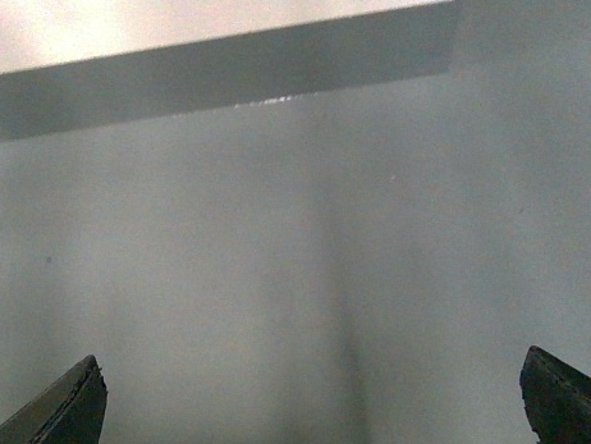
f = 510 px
The camera sees the point at (x=440, y=177) at a depth of 63 cm.
The point at (x=275, y=342) lies at roughly 55 cm from the camera.
The point at (x=105, y=50) is at a depth of 59 cm.
The distance between the lens and the point at (x=126, y=18) is 56 cm.
